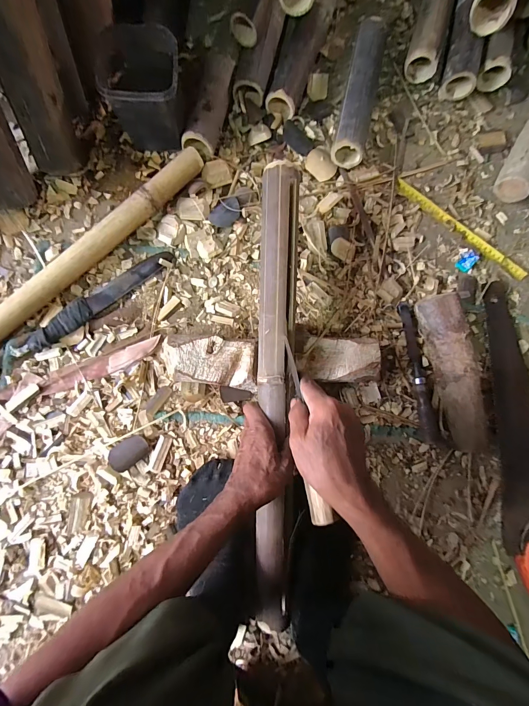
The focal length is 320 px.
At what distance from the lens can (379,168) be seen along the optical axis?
0.600 meters

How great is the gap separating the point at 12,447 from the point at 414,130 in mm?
883

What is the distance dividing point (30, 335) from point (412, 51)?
0.820m

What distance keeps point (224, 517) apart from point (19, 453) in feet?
1.174

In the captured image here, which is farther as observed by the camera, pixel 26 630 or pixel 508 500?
pixel 508 500

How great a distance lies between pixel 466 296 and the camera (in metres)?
0.571

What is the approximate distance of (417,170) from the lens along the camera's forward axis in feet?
1.999

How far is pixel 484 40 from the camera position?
22.99 inches

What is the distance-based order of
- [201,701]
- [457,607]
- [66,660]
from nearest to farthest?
[201,701]
[66,660]
[457,607]

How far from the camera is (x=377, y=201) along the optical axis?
58.6 cm

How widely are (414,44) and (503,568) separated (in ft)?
3.006

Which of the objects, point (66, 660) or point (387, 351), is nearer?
point (66, 660)

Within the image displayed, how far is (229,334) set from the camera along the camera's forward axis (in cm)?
54.9

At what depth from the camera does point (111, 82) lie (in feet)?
1.572

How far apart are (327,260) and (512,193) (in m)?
0.353

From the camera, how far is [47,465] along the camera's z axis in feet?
1.630

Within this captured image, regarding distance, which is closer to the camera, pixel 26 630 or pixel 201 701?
pixel 201 701

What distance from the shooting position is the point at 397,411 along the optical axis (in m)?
0.550

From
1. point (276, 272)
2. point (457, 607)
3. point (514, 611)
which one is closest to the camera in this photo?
point (457, 607)

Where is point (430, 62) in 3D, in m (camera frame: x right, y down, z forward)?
(0.303, -0.532, 0.592)

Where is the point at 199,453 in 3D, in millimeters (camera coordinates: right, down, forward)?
(-105, 162, 520)

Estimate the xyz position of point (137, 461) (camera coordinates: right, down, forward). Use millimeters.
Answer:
(-197, 169, 503)

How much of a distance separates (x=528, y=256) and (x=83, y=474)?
2.795 feet
